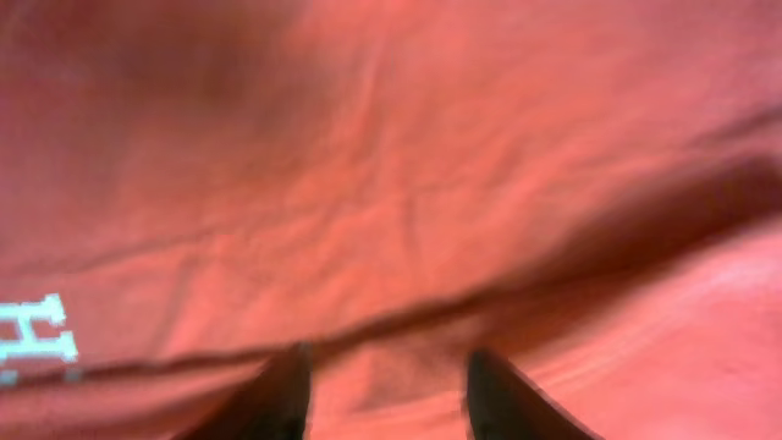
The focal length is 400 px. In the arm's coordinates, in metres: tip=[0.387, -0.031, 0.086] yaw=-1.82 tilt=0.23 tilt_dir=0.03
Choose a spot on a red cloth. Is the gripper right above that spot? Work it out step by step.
Red cloth: pixel (297, 169)
Going straight down, the gripper lands at: (401, 251)
Gap right in the picture ≈ -0.048 m
Gap up in the picture ≈ 0.038 m
Picture right, in the arm's axes = (cos(yaw), sin(yaw)) = (cos(-1.82), sin(-1.82)) = (-0.247, -0.969)
Picture up, in the arm's axes = (-sin(yaw), cos(yaw)) = (0.969, -0.247)
Move = gap right × picture right + gap up × picture up = -0.048 × (-0.247, -0.969) + 0.038 × (0.969, -0.247) = (0.049, 0.037) m
Goal = tip + move = (0.387, -0.031) + (0.049, 0.037) = (0.436, 0.006) m
Distance to move = √(0.049² + 0.037²) = 0.061 m
Lined up (within 0.02 m)? 0.061 ≥ 0.02, so no
